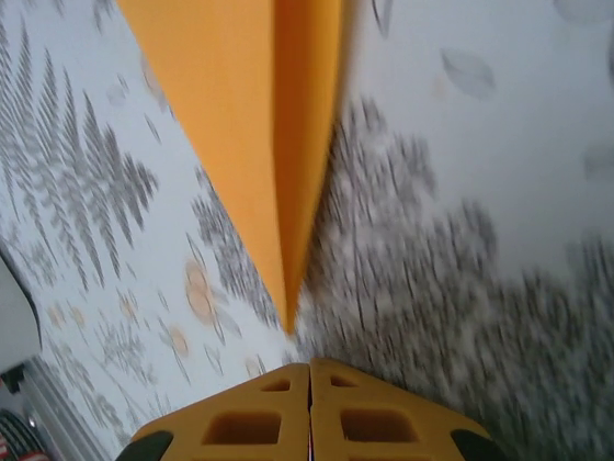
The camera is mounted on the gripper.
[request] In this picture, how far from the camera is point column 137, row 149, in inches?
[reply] 4.6 inches.
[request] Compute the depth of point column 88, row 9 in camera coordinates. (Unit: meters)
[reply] 0.112 meters.
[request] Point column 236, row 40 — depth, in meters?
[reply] 0.067 meters.
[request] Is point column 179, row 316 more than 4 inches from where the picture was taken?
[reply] Yes.
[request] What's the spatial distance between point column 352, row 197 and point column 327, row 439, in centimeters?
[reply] 3.8 centimeters.
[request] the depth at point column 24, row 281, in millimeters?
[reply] 246 millimeters.
